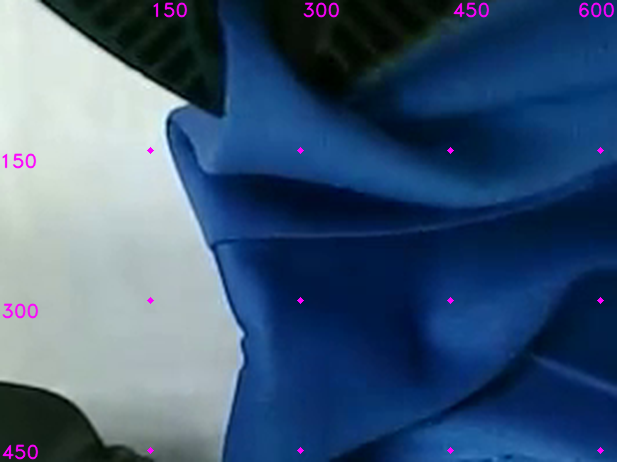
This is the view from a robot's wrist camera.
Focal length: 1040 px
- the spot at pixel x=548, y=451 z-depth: 156 millimetres
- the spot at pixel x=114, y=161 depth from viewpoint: 171 millimetres
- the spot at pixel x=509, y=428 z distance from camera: 157 millimetres
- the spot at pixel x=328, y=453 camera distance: 153 millimetres
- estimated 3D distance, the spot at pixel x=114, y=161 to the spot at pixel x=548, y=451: 81 millimetres
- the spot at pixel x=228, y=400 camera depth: 175 millimetres
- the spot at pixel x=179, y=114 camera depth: 162 millimetres
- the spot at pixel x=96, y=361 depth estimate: 173 millimetres
